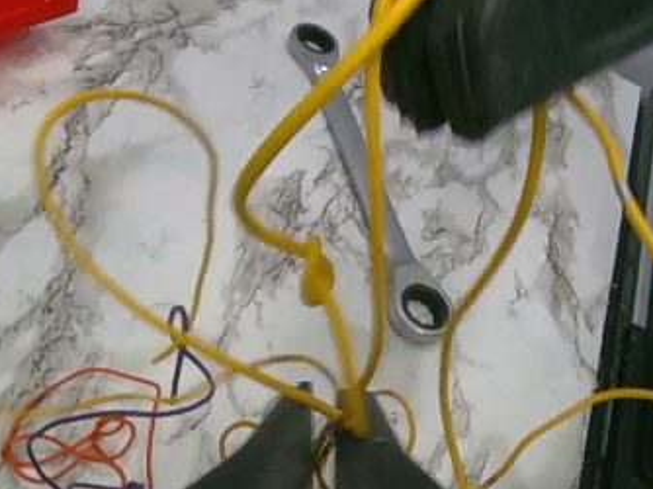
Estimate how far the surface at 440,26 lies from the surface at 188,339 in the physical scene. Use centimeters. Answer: 28.5
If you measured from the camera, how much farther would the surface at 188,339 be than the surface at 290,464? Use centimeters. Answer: 24.6
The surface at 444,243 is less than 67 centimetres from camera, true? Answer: yes
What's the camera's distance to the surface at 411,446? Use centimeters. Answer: 36.3
